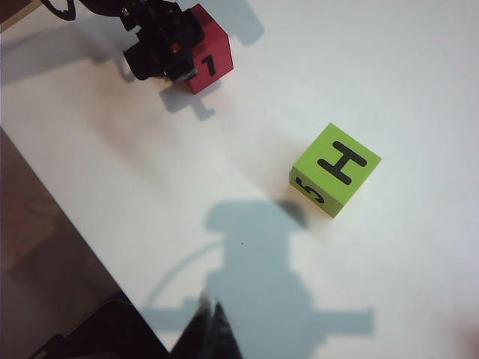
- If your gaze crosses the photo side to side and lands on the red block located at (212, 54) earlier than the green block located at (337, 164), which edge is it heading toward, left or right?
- right
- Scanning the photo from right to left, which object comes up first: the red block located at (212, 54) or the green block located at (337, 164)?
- the green block
